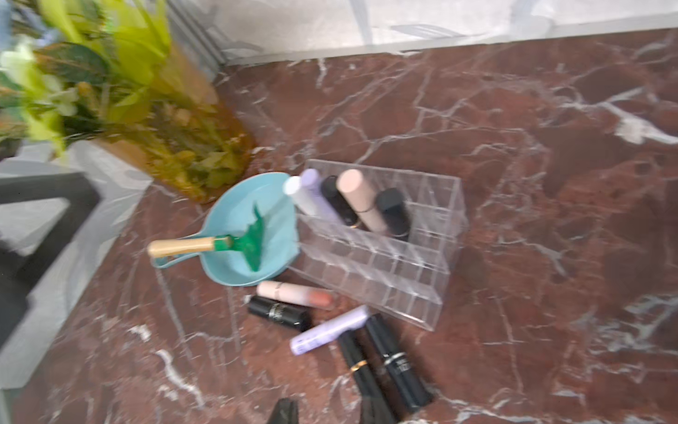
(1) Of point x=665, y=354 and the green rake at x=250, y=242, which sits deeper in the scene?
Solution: green rake at x=250, y=242
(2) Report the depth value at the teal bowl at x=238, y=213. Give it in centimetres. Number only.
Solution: 44
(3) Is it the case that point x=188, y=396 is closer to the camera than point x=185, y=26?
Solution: Yes.
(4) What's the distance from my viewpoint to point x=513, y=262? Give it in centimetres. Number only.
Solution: 26
